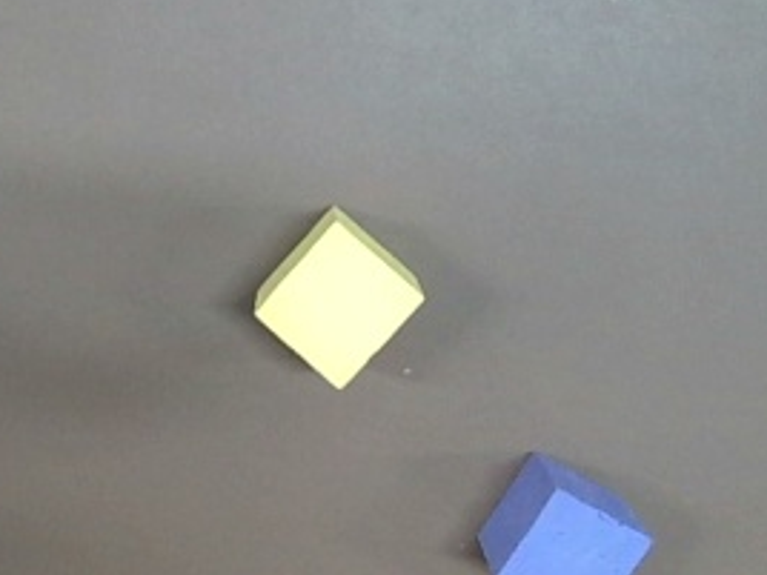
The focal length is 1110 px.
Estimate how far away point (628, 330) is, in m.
0.596
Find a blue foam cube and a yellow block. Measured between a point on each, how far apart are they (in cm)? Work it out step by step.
Blue foam cube: pixel (559, 539), depth ~ 56.1 cm
Yellow block: pixel (336, 301), depth ~ 54.2 cm
Gap across the image ~ 16.7 cm
Depth gap = 56.1 - 54.2 = 1.9 cm
Distance = sqrt(gap across the image**2 + depth gap**2) = sqrt(16.7**2 + 1.9**2) = 16.8 cm
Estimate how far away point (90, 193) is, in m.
0.598
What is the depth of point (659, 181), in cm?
57.8
